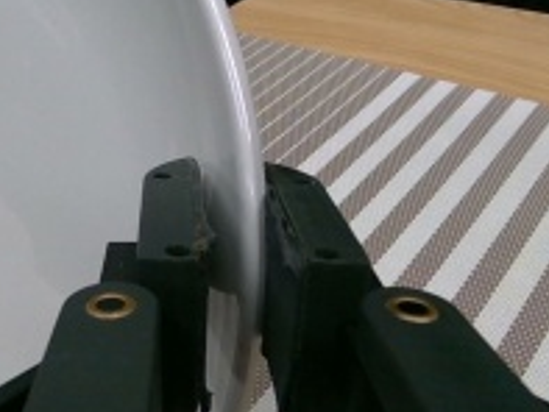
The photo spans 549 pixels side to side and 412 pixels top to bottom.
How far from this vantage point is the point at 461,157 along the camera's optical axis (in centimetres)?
32.8

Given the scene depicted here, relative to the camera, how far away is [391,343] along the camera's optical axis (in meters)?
0.068

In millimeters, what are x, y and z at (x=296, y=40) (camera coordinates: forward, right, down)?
(447, 15, -121)

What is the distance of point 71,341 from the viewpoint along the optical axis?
0.201ft

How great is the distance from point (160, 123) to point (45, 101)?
0.048m

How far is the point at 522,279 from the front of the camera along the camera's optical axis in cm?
26.4

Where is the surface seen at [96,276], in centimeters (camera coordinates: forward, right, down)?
(13.9, -4.2, 1.7)

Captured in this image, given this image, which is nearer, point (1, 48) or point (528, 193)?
point (1, 48)

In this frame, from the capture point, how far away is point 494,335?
0.244m

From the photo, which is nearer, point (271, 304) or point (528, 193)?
point (271, 304)

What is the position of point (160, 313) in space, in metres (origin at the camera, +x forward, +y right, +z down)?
(0.074, -0.014, 0.013)

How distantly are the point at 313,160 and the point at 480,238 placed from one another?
0.307 feet

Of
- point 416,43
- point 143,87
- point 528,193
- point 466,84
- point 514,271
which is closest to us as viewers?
point 143,87

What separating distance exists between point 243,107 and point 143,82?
1.47 inches

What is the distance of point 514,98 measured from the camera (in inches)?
14.45

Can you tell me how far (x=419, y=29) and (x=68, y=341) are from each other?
425 millimetres

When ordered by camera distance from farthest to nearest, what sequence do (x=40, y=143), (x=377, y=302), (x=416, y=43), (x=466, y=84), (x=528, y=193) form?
(x=416, y=43), (x=466, y=84), (x=528, y=193), (x=40, y=143), (x=377, y=302)

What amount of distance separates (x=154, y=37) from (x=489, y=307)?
0.189 meters

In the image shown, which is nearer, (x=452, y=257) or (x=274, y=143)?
(x=452, y=257)

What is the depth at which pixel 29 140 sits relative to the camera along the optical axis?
154 mm

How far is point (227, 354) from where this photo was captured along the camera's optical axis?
0.299ft

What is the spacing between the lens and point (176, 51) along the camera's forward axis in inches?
4.30

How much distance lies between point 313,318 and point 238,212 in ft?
0.075
